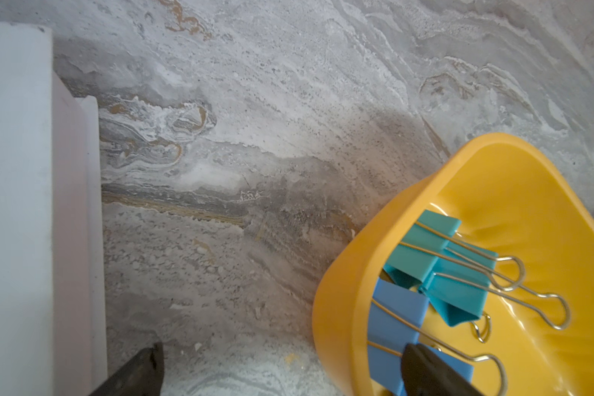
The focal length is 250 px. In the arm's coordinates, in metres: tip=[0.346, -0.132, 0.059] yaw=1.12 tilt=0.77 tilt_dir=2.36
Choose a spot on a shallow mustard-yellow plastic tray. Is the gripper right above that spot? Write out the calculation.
Shallow mustard-yellow plastic tray: pixel (580, 371)
Spot straight below the gripper: (259, 328)
Error right in the image: about 0.220 m
Error up in the image: about -0.034 m
Image right, in the arm's axes = (cos(yaw), sin(yaw)) = (cos(1.12), sin(1.12)) = (0.436, 0.900)
Image up, in the arm's axes = (-sin(yaw), cos(yaw)) = (-0.900, 0.436)
Move = error right * image right + error up * image up = 0.220 * (0.436, 0.900) + (-0.034) * (-0.900, 0.436) = (0.127, 0.183) m
Goal = tip + move = (0.346, -0.132) + (0.127, 0.183) = (0.473, 0.051) m
Distance to move = sqrt(0.127^2 + 0.183^2) = 0.223 m
Lined up (within 0.02 m)? 0.223 >= 0.02, so no
